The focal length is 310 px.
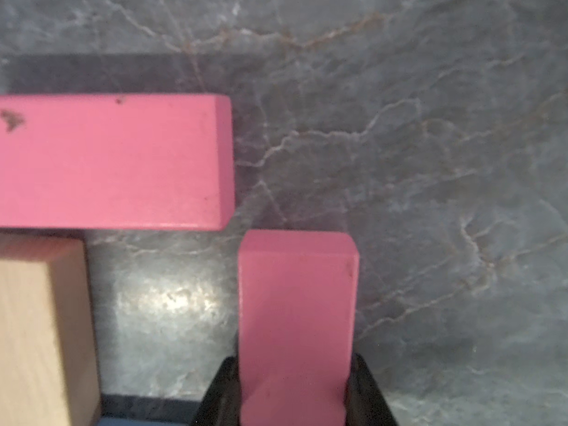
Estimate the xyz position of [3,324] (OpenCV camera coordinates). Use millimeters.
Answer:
(-74, 27, 83)

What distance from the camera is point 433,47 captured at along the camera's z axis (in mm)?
73

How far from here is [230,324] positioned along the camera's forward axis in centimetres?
9.6

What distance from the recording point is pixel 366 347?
0.315ft

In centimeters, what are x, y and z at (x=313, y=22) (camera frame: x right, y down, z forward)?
(0.7, -4.2, 7.3)

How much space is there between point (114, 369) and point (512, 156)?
131 mm

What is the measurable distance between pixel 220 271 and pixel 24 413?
2.62 inches

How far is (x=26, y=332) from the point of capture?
8.3 cm

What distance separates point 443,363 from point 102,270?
106mm

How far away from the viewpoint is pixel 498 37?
0.072 metres

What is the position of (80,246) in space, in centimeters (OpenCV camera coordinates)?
(-5.8, 0.9, 8.9)

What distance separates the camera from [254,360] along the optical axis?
3.21 inches

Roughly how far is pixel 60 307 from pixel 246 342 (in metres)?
0.051

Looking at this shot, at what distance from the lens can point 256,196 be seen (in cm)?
8.5

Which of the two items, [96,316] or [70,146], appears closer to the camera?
[70,146]

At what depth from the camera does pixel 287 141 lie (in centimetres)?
8.1

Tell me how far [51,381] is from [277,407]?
0.062m

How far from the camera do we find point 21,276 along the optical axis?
7.9 centimetres

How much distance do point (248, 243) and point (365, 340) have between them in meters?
0.047

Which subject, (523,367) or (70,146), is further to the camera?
(523,367)

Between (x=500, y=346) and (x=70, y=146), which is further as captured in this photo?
(x=500, y=346)
